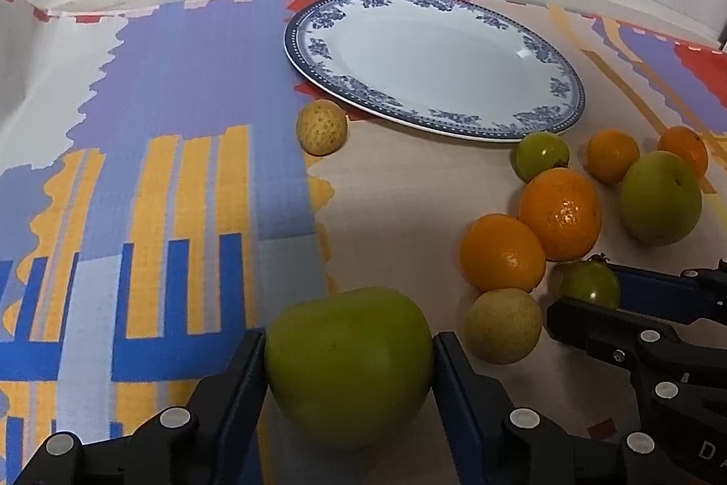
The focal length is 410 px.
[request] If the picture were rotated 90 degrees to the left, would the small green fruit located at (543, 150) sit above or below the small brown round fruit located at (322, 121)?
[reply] Above.
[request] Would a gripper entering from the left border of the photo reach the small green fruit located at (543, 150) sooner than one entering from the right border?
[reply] No.
